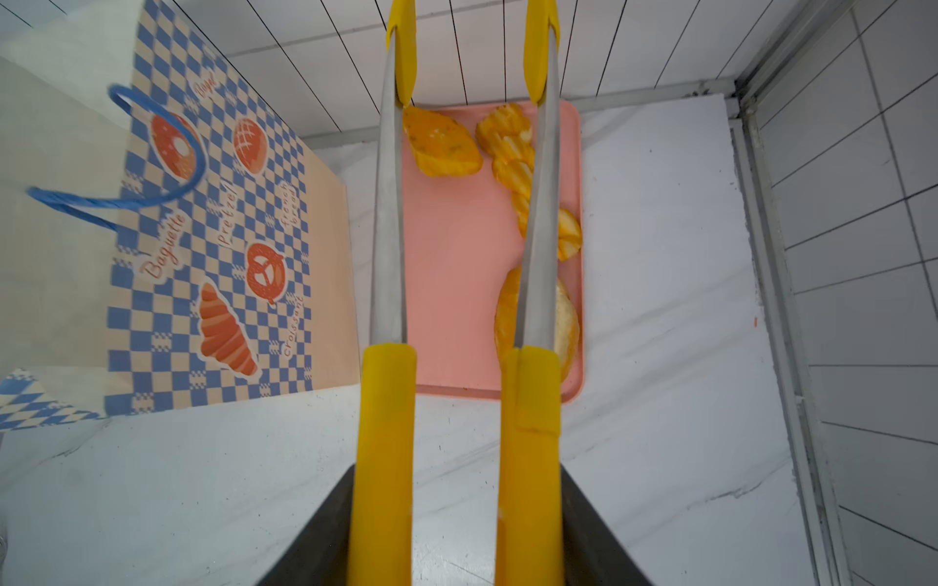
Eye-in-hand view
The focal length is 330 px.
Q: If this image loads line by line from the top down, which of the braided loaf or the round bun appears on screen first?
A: The braided loaf
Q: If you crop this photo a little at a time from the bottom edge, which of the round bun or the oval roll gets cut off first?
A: The round bun
